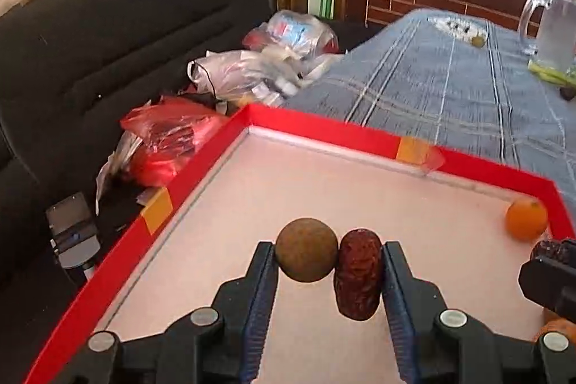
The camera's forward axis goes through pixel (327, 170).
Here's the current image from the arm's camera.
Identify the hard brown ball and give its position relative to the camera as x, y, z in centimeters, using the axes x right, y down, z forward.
(-0.6, 2.6, 10.7)

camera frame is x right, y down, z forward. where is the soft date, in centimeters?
(1.0, 3.7, 10.4)

